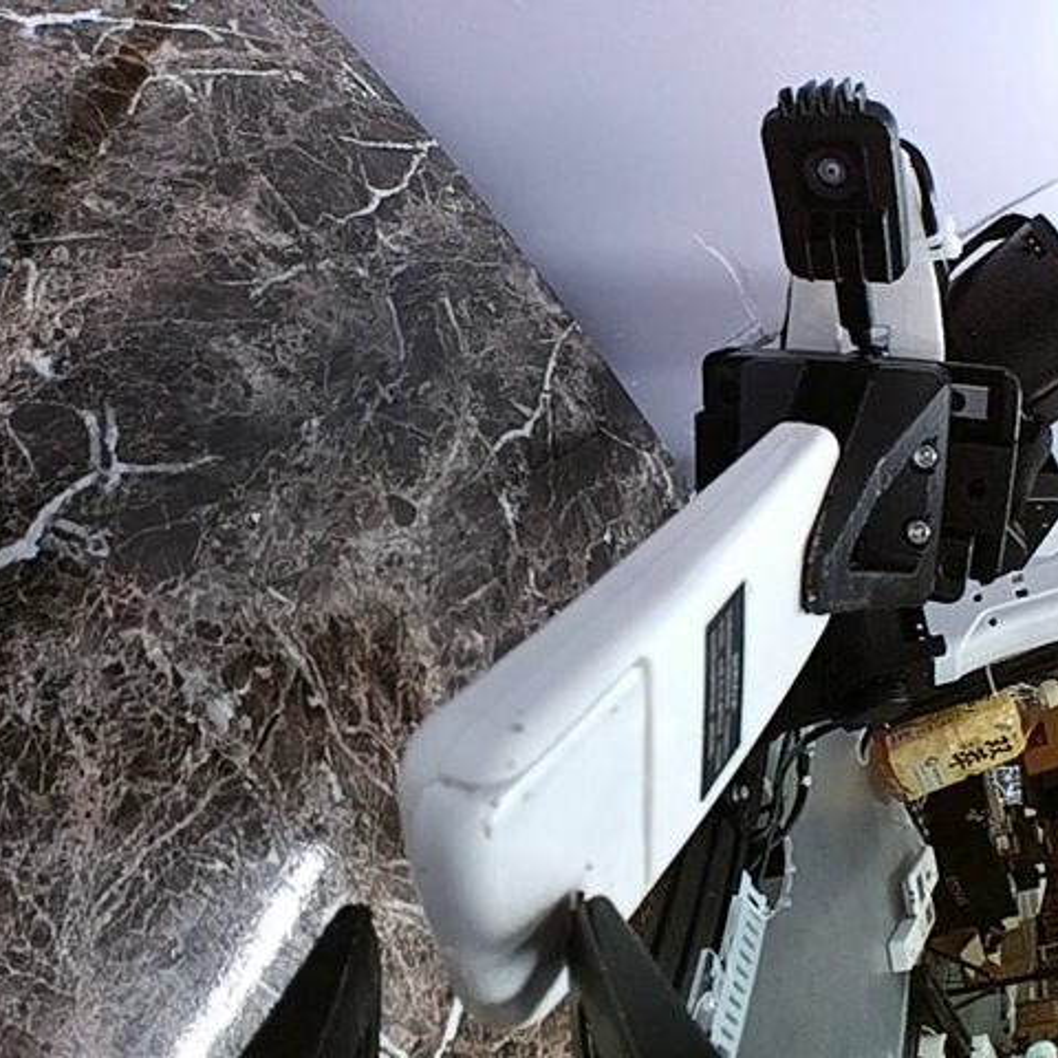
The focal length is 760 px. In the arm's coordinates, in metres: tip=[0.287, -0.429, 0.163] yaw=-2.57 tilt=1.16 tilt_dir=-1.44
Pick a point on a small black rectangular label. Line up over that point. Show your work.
Small black rectangular label: at (728, 627)
Going straight down, the gripper lands at: (475, 933)
Offset right in the picture: about 0.030 m
Offset up in the picture: about 0.045 m
Picture right, in the arm's axes = (cos(yaw), sin(yaw)) = (cos(-2.57), sin(-2.57)) = (-0.841, -0.541)
Picture up, in the arm's axes = (-sin(yaw), cos(yaw)) = (0.541, -0.841)
Move = offset right * picture right + offset up * picture up = 0.030 * (-0.841, -0.541) + 0.045 * (0.541, -0.841) = (-0.001, -0.054) m
Target = tip + move = (0.287, -0.429) + (-0.001, -0.054) = (0.286, -0.483) m
Distance to move = sqrt((-0.001)^2 + (-0.054)^2) = 0.054 m
Lined up already (within 0.02 m)? 0.054 >= 0.02, so no
